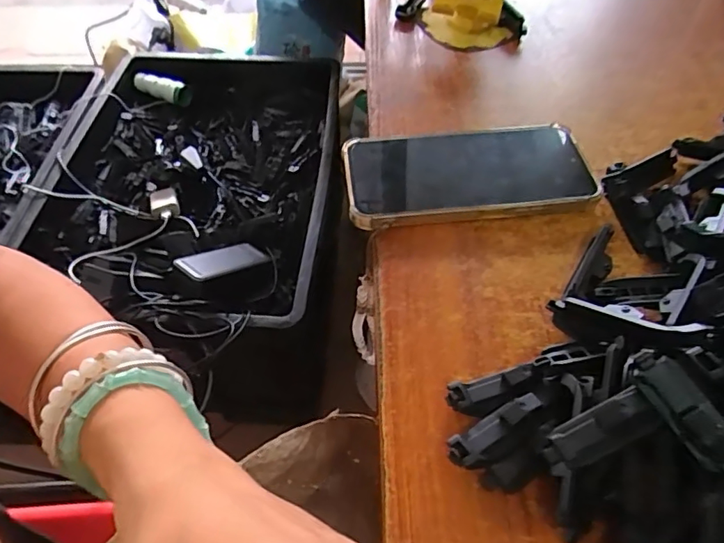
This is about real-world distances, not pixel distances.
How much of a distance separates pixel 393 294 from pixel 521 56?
1.037 ft

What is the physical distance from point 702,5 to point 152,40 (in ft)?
3.441

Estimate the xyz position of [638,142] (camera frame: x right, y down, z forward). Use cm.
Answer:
(21.3, -10.0, 41.2)

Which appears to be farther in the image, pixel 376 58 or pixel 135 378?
pixel 376 58

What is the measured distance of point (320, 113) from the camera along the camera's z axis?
979 millimetres

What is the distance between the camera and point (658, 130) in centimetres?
42.3

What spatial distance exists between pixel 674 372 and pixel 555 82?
0.336 m

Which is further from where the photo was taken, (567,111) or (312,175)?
(312,175)

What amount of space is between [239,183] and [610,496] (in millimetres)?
762

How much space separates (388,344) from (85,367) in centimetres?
15.2

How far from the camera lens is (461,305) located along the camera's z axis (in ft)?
1.030

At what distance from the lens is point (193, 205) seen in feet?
2.797

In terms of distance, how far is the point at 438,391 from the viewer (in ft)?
0.925

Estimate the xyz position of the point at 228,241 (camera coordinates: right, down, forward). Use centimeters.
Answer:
(-18.7, -4.1, 74.7)

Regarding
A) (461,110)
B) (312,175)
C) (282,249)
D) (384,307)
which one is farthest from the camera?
(312,175)

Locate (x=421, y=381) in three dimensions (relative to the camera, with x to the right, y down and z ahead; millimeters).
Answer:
(32, 59, 285)

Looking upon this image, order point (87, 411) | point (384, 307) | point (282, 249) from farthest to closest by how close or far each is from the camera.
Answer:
point (282, 249) > point (384, 307) > point (87, 411)

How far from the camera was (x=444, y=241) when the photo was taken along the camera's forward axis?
346 millimetres

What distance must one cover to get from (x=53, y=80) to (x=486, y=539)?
42.59 inches

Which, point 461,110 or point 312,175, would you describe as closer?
point 461,110

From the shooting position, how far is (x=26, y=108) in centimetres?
96.9

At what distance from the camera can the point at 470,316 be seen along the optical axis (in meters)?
0.310

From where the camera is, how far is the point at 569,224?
358 mm
